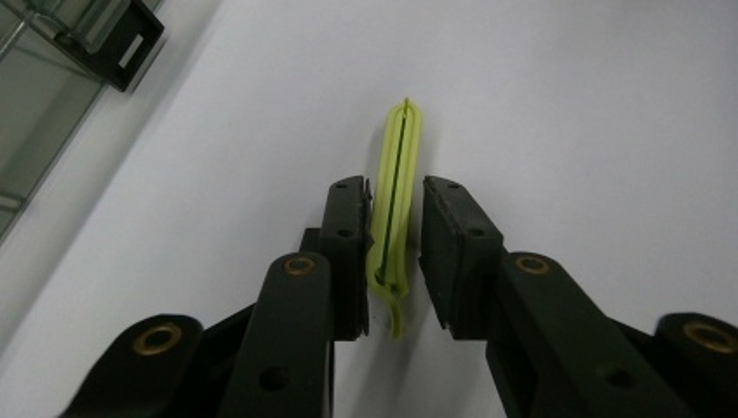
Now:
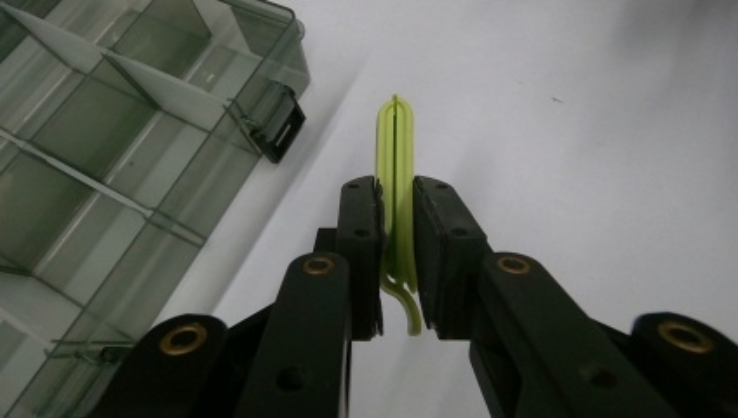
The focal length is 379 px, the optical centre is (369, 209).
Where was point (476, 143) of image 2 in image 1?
[400, 52]
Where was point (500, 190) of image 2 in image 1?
[432, 113]
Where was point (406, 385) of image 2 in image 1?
hidden
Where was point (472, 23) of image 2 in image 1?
out of view
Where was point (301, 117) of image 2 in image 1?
[157, 25]
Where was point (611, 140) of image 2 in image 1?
[579, 40]
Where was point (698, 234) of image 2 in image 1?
[690, 157]
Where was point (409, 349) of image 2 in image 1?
hidden
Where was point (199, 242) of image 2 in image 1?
[13, 206]
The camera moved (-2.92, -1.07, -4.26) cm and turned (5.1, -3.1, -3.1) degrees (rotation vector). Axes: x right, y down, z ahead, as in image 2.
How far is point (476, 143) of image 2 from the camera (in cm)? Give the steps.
Same point in image 1: (400, 52)
Lens distortion: small
With the camera's turn undone = (400, 52) rotated by (-5.1, 3.1, 3.1) degrees = (427, 92)
Parallax in y = 92 - 143 = -51 px
Pixels from centre = 92 - 209 = -117 px
Depth = (focal length · move down - pixels from centre · move ahead) / parallax = (379 · (-1.07) - (-117) · (-4.26)) / (-51) = (-405.53 - 498.42) / (-51) = -903.95 / (-51) = 17.7 cm
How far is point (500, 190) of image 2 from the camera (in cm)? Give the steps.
Same point in image 1: (432, 113)
Lens distortion: small
With the camera's turn undone = (432, 113) rotated by (-5.1, 3.1, 3.1) degrees = (456, 151)
Parallax in x = 456 - 500 = -44 px
Pixels from centre = 456 - 369 = 87 px
Depth = (focal length · move right - pixels from centre · move ahead) / parallax = (379 · (-2.92) - 87 · (-4.26)) / (-44) = (-1106.68 - (-370.62)) / (-44) = -736.06 / (-44) = 16.7 cm
